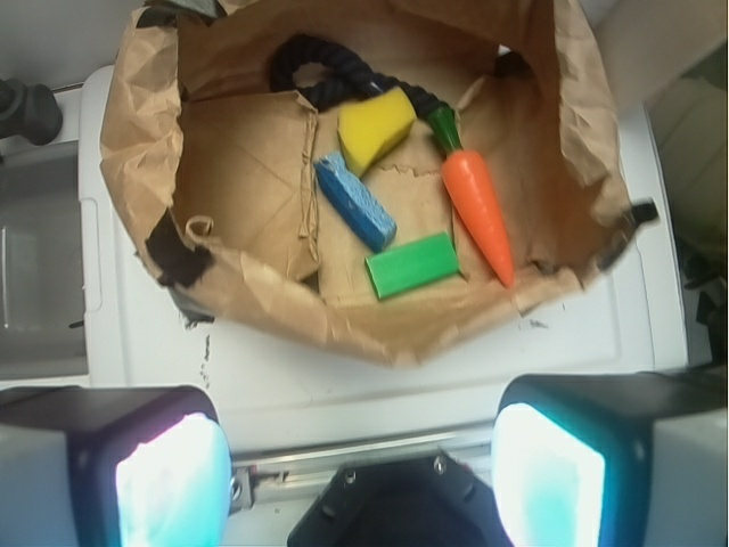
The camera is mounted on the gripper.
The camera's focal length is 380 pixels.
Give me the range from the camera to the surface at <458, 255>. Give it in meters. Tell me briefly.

The surface at <458, 255> appears at a camera distance of 0.266 m.

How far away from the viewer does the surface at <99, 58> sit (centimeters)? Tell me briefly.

The surface at <99, 58> lies at roughly 26.8 cm from the camera.

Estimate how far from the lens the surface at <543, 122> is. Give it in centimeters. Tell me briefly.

Relative to the camera, the surface at <543, 122> sits at a depth of 26.0 cm.

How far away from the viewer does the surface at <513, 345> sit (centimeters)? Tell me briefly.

The range from the camera to the surface at <513, 345> is 26.9 cm.

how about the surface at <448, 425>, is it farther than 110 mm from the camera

Yes

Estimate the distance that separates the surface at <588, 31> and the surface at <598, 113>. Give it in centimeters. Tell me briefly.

The distance separating the surface at <588, 31> and the surface at <598, 113> is roughly 4.0 cm.

